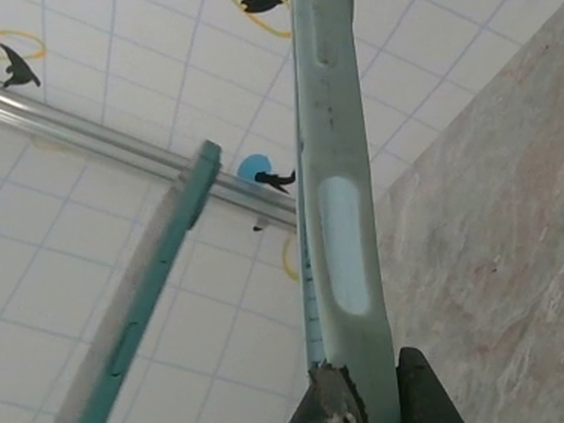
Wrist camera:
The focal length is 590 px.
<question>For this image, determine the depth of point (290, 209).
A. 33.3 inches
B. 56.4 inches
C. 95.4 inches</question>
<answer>A</answer>
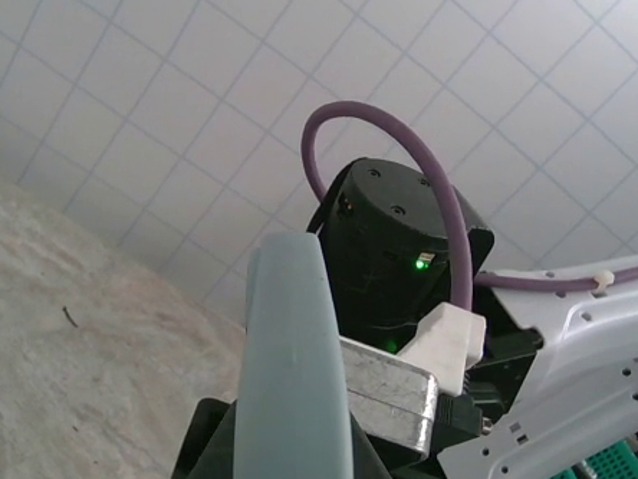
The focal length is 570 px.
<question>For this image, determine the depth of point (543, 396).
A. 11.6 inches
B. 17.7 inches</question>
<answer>B</answer>
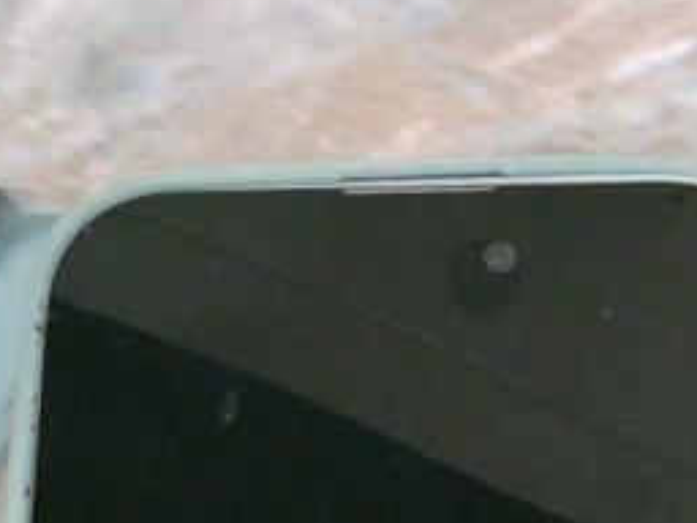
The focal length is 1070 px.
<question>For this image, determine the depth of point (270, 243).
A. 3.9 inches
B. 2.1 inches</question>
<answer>A</answer>
